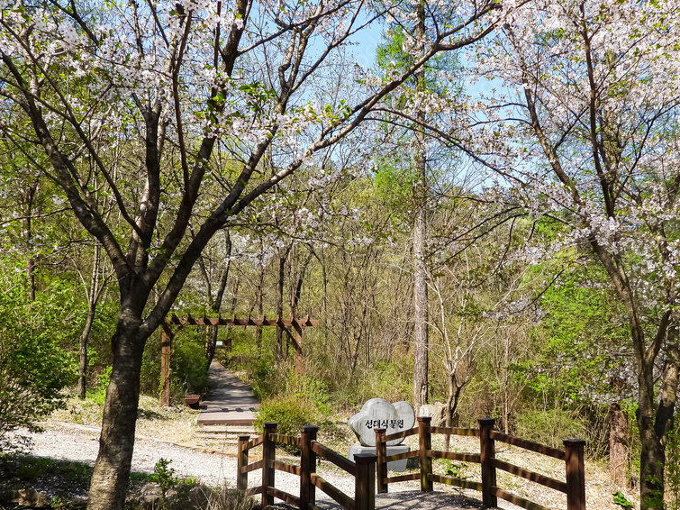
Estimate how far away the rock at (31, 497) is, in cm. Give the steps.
Opposite edges: (12, 496), (50, 499)
Real size ~ 38.6 cm
Apparent size = sqrt((50 - 12)**2 + (499 - 496)**2) = 38 px
Focal length ~ 510 px
Depth = focal length * real size / apparent size = 510 * 38.6 / 38 = 518.1 cm
